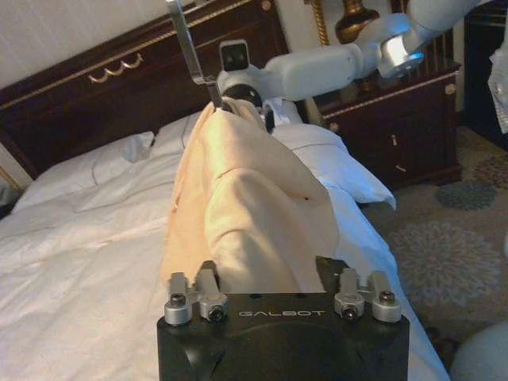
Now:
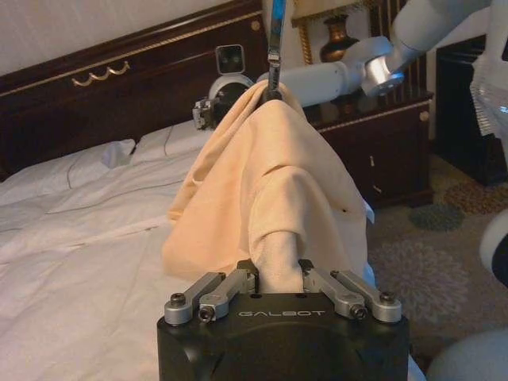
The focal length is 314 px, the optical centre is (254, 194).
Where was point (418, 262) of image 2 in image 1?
[446, 243]
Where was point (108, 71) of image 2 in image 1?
[122, 65]
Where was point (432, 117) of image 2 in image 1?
[460, 89]
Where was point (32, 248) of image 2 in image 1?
[65, 245]
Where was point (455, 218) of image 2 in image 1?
[485, 196]
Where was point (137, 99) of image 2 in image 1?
[153, 91]
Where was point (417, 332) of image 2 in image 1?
[444, 315]
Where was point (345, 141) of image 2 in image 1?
[365, 121]
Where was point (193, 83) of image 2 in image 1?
[206, 71]
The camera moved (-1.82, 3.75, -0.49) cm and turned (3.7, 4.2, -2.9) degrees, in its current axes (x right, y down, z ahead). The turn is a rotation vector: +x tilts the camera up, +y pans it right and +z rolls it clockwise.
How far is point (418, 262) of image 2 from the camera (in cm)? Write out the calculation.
In image 1: (446, 243)
Lens distortion: small
Corrected for the turn = (446, 243) rotated by (-3.7, -4.2, 2.9) degrees = (415, 270)
Parallax in y = 270 - 262 = 8 px, too small to triangulate
Depth by eye ≈ 137.4 cm
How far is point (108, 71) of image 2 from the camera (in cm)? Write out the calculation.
In image 1: (122, 65)
Lens distortion: small
Corrected for the turn = (122, 65) rotated by (-3.7, -4.2, 2.9) degrees = (104, 77)
Parallax in y = 77 - 71 = 6 px, too small to triangulate
Depth by eye ≈ 178.7 cm
